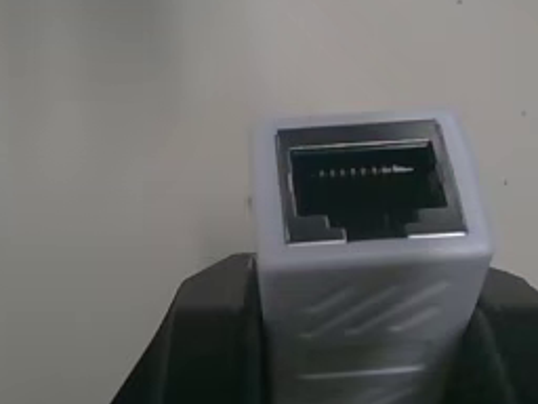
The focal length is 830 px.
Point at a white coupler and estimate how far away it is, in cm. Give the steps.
Position in the image: (366, 268)
Edge pixels: (260, 279), (488, 267)
Apparent span = sqrt((488 - 260)^2 + (279 - 267)^2) = 228 px
True span ≈ 2.0 cm
Distance from the camera = focal length * true span / apparent span = 830 * 2.0 / 228 = 7.3 cm
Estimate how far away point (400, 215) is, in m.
0.08
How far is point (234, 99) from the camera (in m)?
0.12
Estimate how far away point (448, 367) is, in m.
0.08
